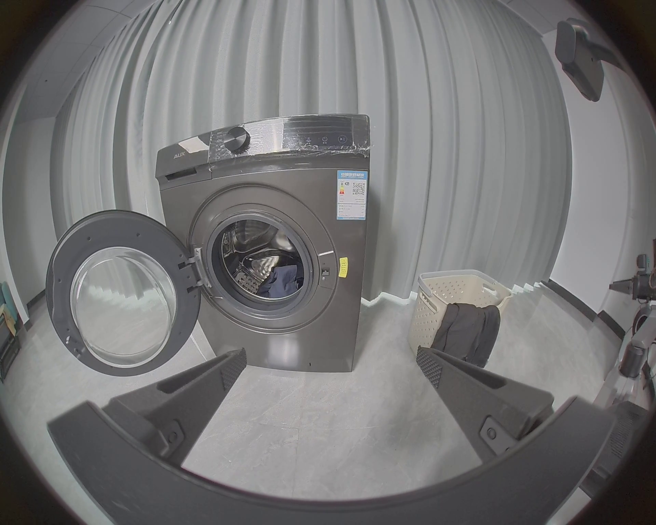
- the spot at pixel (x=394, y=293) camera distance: 111.4 centimeters.
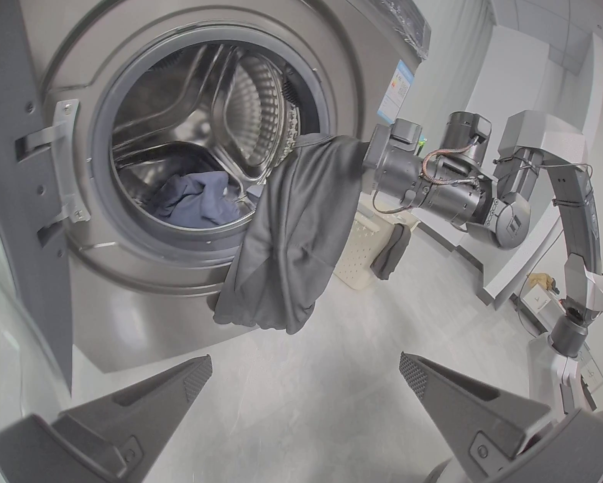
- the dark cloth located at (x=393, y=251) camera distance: 69.3 centimeters.
